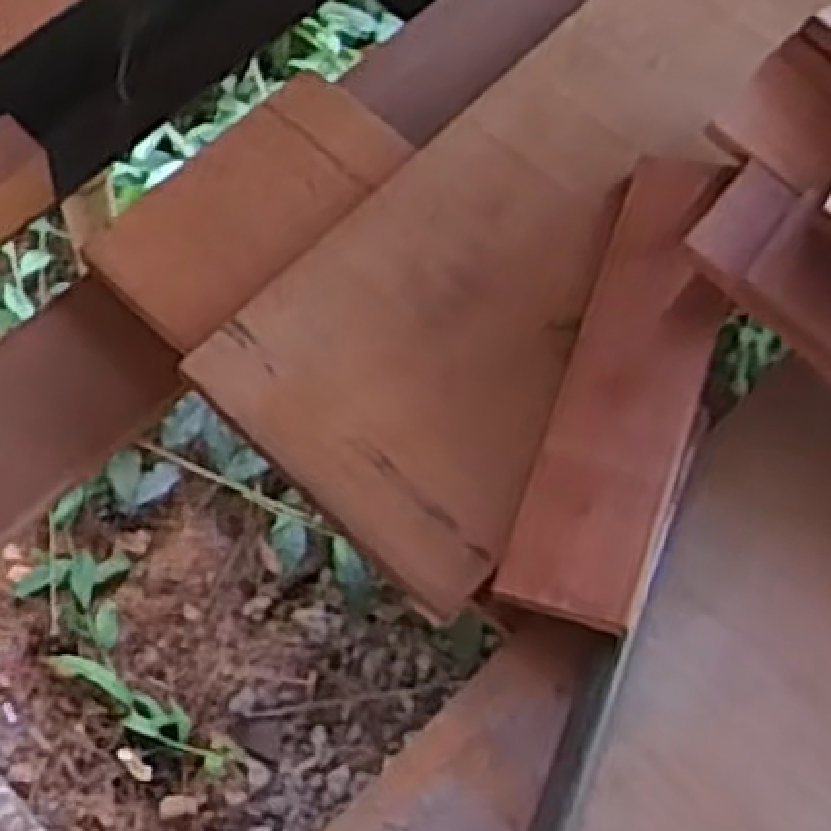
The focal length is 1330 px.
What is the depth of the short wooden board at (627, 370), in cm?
68.2
